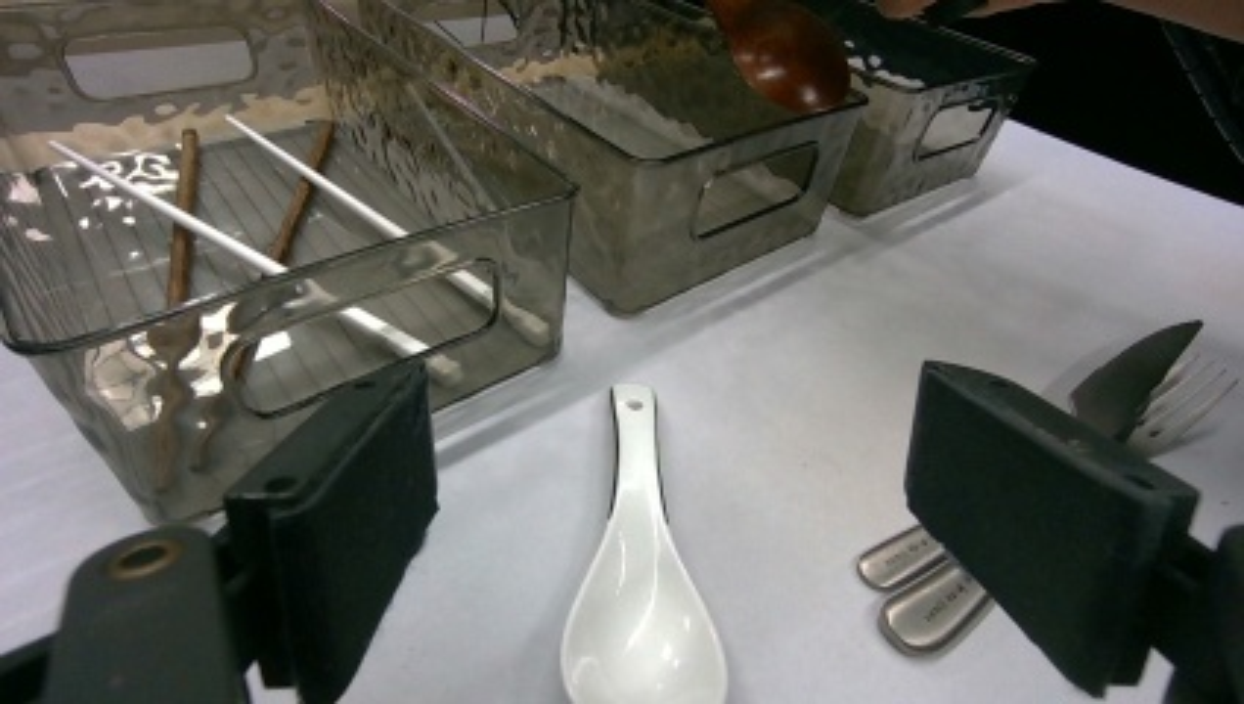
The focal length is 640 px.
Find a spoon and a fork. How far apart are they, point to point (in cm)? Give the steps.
Spoon: pixel (787, 51), depth: about 29.4 cm
Fork: pixel (943, 602), depth: about 19.4 cm
Difference in the image plane: about 21.8 cm
Depth difference = 29.4 - 19.4 = 10.0 cm
Straight-line distance = sqrt(difference in the image plane^2 + depth difference^2) = sqrt(21.8^2 + 10.0^2) = 24.0 cm
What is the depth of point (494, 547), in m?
0.197
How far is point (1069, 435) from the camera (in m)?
0.073
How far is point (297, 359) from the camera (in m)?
0.244
